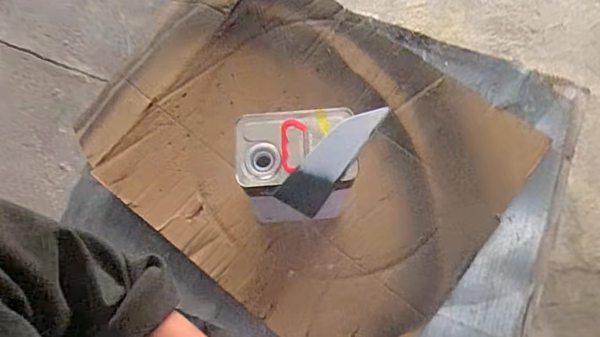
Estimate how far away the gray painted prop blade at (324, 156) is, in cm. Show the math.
Edges: (385, 106), (301, 214)
Actual size ≈ 18.6 cm
Size in pixels = √((385 − 301)² + (214 − 106)²) = 137 px
Focal length ≈ 450 px
Depth = focal length × actual size ÷ size in pixels = 450 × 18.6 ÷ 137 = 61.1 cm
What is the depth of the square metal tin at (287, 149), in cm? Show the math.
Edges: (234, 164), (358, 164)
Actual size ≈ 20.5 cm
Size in pixels = 358 − 234 = 124 px
Depth = focal length × actual size ÷ size in pixels = 450 × 20.5 ÷ 124 = 74.4 cm
